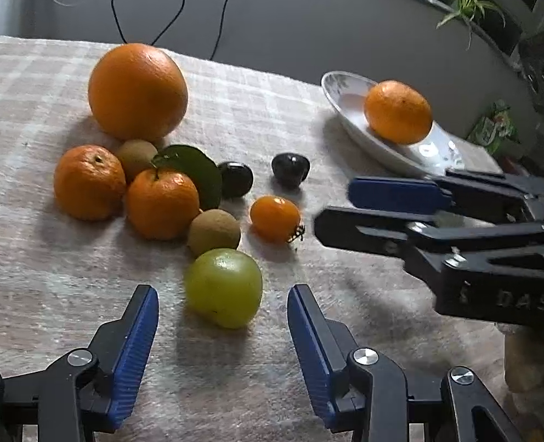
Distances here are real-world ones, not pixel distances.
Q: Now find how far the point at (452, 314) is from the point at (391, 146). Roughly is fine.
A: roughly 27 centimeters
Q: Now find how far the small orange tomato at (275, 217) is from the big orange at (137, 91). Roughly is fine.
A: roughly 11 centimeters
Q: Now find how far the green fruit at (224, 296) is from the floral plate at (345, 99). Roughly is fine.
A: roughly 29 centimeters
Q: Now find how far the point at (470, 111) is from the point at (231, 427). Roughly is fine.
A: roughly 104 centimeters
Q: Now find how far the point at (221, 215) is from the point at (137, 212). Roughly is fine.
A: roughly 4 centimeters
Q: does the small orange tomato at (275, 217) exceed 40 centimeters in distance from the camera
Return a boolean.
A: false
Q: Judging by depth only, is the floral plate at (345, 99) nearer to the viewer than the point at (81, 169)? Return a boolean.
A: false
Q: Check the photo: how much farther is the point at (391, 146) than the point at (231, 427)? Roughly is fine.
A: roughly 23 centimeters
